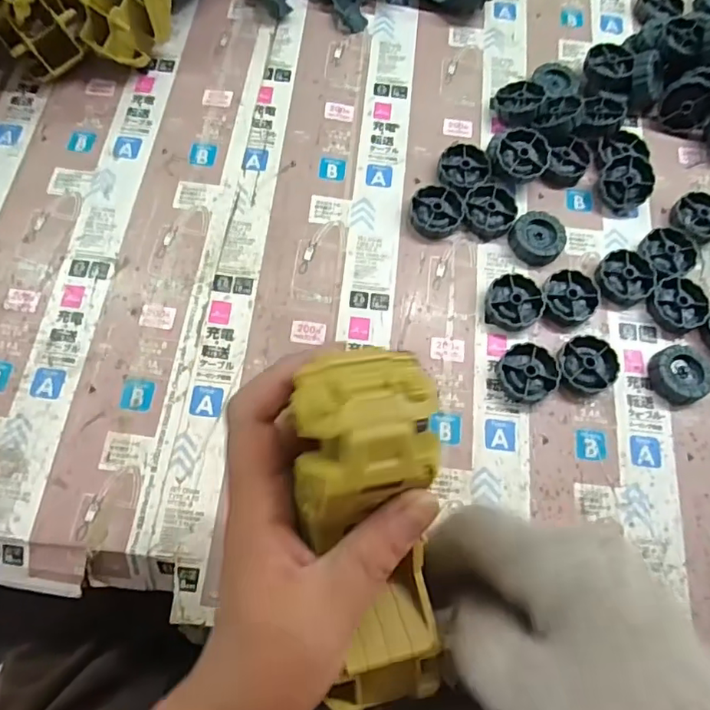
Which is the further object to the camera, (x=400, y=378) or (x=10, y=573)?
(x=10, y=573)

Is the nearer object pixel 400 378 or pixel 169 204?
pixel 400 378

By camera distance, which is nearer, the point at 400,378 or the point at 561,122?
the point at 400,378

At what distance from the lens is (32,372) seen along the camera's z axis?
1.190 feet

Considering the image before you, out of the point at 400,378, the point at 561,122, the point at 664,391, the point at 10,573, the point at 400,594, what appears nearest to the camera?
the point at 400,378

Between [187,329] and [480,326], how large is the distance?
0.201 metres

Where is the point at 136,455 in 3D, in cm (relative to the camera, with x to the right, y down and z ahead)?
(-13.6, 6.2, 34.3)

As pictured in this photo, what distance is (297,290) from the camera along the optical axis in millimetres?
385

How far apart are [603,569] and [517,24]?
46.2 cm

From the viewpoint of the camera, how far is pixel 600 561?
0.701ft

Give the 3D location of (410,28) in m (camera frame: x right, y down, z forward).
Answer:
(0.048, -0.281, 0.473)

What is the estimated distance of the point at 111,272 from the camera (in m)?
0.388

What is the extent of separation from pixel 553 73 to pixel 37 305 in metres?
0.438

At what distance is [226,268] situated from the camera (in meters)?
0.388

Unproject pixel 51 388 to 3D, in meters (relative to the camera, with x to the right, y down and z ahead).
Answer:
(-0.198, 0.022, 0.359)

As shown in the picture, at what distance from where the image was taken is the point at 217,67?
447 mm

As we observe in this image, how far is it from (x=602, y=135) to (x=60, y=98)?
0.432 meters

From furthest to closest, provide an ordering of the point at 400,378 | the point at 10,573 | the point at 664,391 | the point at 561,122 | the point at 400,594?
the point at 561,122 > the point at 664,391 > the point at 10,573 > the point at 400,594 > the point at 400,378

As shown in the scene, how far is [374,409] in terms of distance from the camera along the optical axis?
202 millimetres

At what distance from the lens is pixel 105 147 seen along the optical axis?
0.423 metres

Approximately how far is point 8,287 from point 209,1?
29.7 centimetres

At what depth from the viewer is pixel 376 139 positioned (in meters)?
0.434

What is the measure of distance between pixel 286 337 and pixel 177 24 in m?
0.299
